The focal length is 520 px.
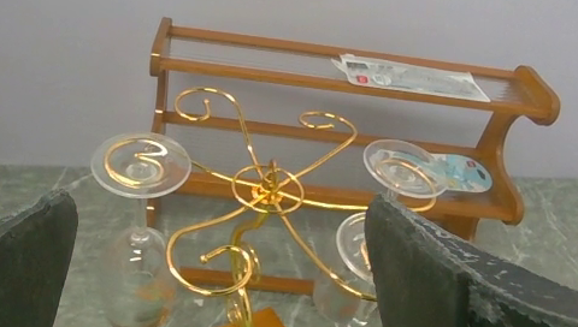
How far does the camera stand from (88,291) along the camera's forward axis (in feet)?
2.185

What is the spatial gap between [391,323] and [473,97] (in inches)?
22.22

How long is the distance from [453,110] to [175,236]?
474 millimetres

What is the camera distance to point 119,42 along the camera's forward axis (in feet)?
2.408

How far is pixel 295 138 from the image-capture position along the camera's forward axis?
75.9 centimetres

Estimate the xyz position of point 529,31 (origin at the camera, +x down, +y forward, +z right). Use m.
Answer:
(-0.209, 0.842, 0.376)

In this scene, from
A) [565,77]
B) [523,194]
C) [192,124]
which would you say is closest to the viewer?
[192,124]

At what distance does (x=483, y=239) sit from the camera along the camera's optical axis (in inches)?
35.20

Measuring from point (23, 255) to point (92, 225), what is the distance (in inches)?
27.12

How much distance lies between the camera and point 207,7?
2.378 ft

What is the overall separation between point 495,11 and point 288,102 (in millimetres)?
346

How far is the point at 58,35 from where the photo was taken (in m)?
0.708

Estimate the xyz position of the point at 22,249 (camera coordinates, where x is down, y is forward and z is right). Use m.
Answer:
(0.018, 0.107, -0.057)

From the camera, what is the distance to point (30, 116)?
0.783 metres

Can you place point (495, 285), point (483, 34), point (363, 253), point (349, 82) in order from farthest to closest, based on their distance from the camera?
point (483, 34)
point (349, 82)
point (363, 253)
point (495, 285)

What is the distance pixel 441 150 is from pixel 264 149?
0.260 metres

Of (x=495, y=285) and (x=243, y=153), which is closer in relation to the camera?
(x=495, y=285)

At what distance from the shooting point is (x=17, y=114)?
2.555 feet

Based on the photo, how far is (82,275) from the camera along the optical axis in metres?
0.683

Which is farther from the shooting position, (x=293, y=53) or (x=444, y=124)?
(x=444, y=124)

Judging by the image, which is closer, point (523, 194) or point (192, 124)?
point (192, 124)

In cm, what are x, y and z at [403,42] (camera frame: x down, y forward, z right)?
(-18.8, 81.6, 17.6)

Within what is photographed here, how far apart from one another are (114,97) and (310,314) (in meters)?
0.435
